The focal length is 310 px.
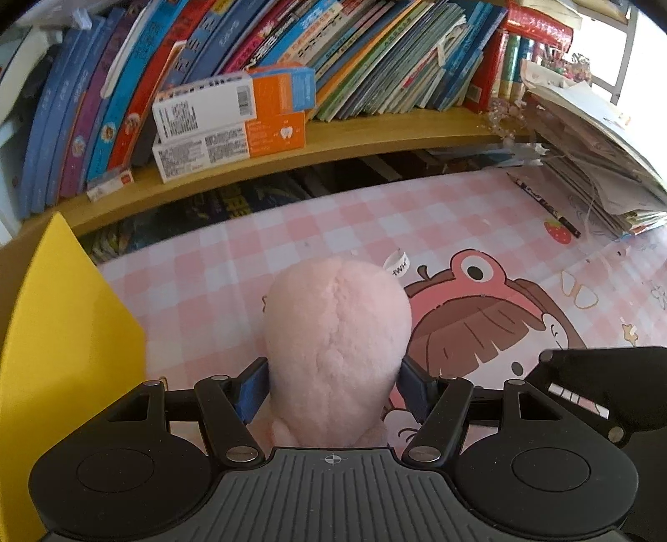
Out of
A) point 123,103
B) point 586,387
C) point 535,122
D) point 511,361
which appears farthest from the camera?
point 535,122

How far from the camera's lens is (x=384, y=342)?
0.397ft

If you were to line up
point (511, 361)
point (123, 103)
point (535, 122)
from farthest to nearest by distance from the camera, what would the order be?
1. point (535, 122)
2. point (123, 103)
3. point (511, 361)

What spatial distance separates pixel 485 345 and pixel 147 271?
27.5 cm

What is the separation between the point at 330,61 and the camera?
26.9 cm

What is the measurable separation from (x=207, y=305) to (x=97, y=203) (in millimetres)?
179

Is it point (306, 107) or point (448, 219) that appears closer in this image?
point (306, 107)

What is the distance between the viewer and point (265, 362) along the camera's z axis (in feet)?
0.409

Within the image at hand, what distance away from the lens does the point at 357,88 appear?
303 mm

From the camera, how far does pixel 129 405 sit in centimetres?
7.4

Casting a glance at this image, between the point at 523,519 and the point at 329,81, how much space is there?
14.34 inches

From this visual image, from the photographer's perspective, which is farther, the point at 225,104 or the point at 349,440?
the point at 225,104

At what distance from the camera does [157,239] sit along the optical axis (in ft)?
1.030

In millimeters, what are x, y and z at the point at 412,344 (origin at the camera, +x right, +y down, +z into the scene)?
(51, 38, 198)

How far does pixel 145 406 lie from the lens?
0.257ft

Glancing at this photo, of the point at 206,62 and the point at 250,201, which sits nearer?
the point at 206,62

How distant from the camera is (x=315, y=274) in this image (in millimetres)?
132

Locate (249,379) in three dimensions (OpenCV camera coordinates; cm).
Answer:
(-3.1, 3.3, 10.7)

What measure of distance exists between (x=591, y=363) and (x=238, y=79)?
0.314 meters

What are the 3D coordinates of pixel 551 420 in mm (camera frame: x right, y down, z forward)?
(57, 35, 62)

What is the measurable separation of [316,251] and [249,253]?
2.19 inches

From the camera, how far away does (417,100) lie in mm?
344

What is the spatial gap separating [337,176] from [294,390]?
390mm
